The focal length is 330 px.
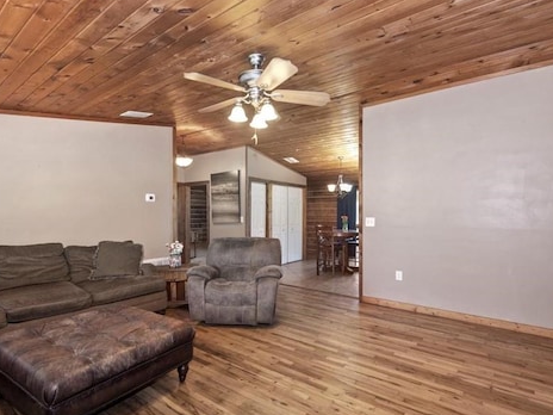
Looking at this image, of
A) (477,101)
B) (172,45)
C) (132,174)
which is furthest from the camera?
(132,174)

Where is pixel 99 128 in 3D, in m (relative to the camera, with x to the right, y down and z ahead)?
(-2.46, -1.10, 4.50)

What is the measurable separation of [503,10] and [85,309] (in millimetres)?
4204

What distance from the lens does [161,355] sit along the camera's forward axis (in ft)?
7.09

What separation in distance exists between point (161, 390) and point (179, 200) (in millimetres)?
5804

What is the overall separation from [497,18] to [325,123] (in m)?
2.87

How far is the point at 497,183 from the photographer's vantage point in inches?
147

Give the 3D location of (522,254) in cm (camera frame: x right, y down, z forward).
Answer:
(256, 50, 358)

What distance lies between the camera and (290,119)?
5.12 meters

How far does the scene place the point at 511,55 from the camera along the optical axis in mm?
3252

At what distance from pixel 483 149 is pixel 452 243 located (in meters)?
1.11

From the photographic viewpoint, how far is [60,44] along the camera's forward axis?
8.12ft

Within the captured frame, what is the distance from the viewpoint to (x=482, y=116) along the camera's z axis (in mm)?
3795

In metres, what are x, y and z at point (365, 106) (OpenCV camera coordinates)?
(1.19, -1.36, 4.60)

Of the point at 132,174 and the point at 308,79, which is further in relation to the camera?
the point at 132,174

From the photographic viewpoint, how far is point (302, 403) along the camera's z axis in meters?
2.17

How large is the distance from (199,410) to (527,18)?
3.55 m

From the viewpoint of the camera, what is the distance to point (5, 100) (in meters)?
3.57

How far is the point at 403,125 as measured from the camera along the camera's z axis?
14.2 ft

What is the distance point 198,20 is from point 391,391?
9.53ft

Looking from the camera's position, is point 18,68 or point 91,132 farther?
point 91,132

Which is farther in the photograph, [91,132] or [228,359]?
[91,132]

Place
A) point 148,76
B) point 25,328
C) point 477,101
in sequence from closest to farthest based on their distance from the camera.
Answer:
point 25,328, point 148,76, point 477,101
